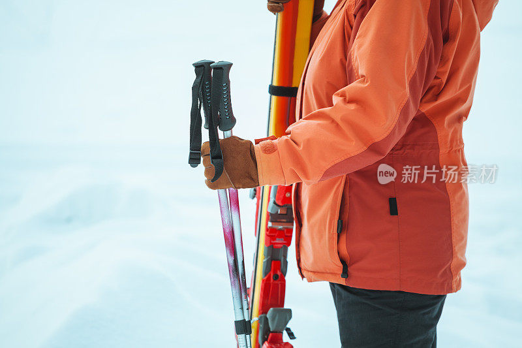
### Distance of the ski pole @ (226, 216) from the lens (inches)?
53.8 inches

### Guess how far the spot at (455, 275) is from the lens. Report lengths in inches.
45.0 inches

### What distance is there between the brown leather glove @ (232, 164) and the jacket cuff @ (269, 163) (inches)?
2.8 inches

### depth from camera for the ski pole strap @ (220, 113)
Report lengths in inches.
45.0 inches

